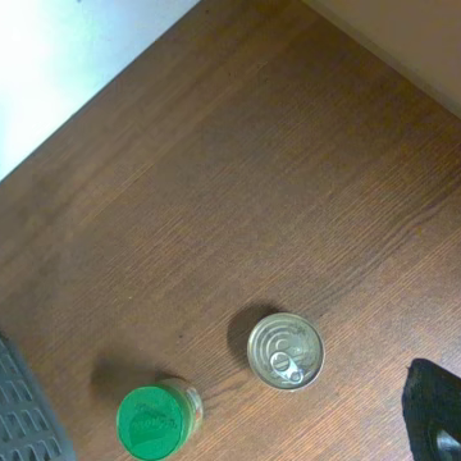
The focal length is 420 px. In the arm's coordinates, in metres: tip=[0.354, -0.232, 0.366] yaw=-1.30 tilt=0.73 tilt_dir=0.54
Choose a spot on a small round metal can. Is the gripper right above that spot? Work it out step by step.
Small round metal can: pixel (284, 351)
Going straight down, the gripper lands at: (272, 352)
Error right in the image ~ 0.013 m
Error up in the image ~ 0.001 m
Image right, in the arm's axes = (cos(yaw), sin(yaw)) = (cos(-1.30), sin(-1.30)) = (0.267, -0.964)
Image up, in the arm's axes = (-sin(yaw), cos(yaw)) = (0.964, 0.267)
Move = error right * image right + error up * image up = 0.013 * (0.267, -0.964) + 0.001 * (0.964, 0.267) = (0.004, -0.012) m
Goal = tip + move = (0.354, -0.232) + (0.004, -0.012) = (0.358, -0.244) m
Length of the move = sqrt(0.004**2 + (-0.012)**2) = 0.013 m
Lined up (within 0.02 m)? 0.013 < 0.02, so yes
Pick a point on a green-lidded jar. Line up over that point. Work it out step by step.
Green-lidded jar: pixel (155, 420)
Going straight down, the gripper lands at: (272, 352)
Error right in the image ~ -0.104 m
Error up in the image ~ -0.061 m
Image right, in the arm's axes = (cos(yaw), sin(yaw)) = (cos(-1.30), sin(-1.30)) = (0.267, -0.964)
Image up, in the arm's axes = (-sin(yaw), cos(yaw)) = (0.964, 0.267)
Move = error right * image right + error up * image up = -0.104 * (0.267, -0.964) + (-0.061) * (0.964, 0.267) = (-0.087, 0.084) m
Goal = tip + move = (0.354, -0.232) + (-0.087, 0.084) = (0.267, -0.148) m
Length of the move = sqrt((-0.087)**2 + 0.084**2) = 0.121 m
Lined up already (within 0.02 m)? 0.121 >= 0.02, so no
